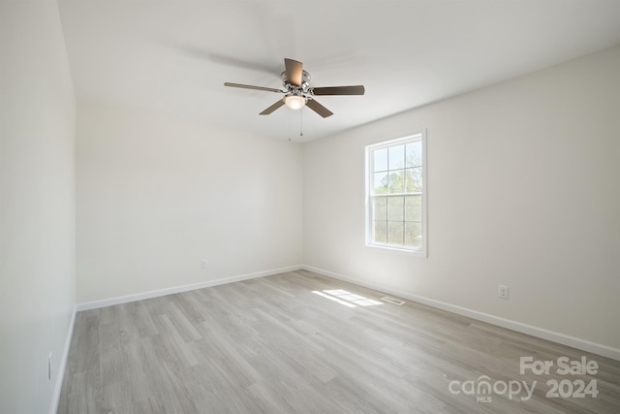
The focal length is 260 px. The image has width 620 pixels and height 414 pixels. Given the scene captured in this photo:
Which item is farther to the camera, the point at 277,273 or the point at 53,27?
the point at 277,273

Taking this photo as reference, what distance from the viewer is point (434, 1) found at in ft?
5.82

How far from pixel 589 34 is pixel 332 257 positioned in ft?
13.3

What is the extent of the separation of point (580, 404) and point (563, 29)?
271cm

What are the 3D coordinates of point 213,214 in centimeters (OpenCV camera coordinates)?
(-160, 13, 439)

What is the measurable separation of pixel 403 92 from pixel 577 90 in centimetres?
155

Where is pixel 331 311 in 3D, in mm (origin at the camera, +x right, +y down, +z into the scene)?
(272, 1307, 3297)

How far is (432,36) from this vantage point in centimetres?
212

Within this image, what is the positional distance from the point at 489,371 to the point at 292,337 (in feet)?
5.56

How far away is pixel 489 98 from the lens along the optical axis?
2951 mm

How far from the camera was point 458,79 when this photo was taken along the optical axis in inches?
110

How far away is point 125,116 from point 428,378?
15.0 ft

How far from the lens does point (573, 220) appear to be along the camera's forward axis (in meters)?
2.44

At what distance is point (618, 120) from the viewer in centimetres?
223

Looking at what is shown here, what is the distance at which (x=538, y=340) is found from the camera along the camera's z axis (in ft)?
8.39

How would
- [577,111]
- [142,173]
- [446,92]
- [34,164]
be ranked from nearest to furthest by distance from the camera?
[34,164], [577,111], [446,92], [142,173]

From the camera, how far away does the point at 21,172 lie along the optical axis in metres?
1.12

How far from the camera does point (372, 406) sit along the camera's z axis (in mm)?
1729

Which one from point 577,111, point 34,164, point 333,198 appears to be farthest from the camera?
point 333,198

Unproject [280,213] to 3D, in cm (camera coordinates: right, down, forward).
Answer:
(-59, 14, 527)

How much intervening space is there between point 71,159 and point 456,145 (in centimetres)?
438

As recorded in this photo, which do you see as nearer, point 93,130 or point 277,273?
point 93,130
